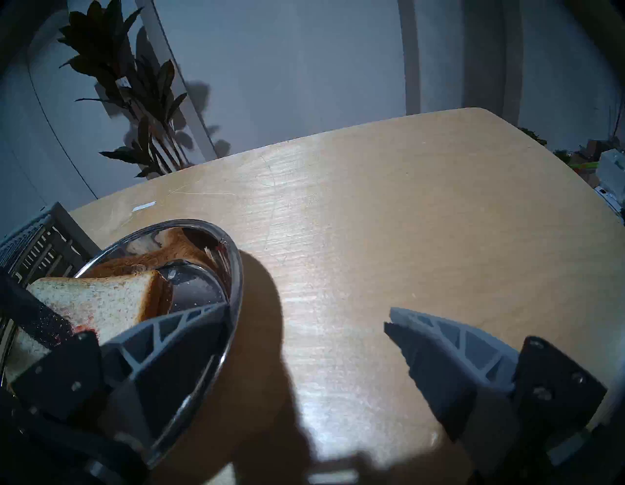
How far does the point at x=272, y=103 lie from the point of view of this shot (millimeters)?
1458 mm
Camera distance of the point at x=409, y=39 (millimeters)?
1189 mm
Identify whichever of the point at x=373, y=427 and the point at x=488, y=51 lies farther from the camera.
the point at x=488, y=51
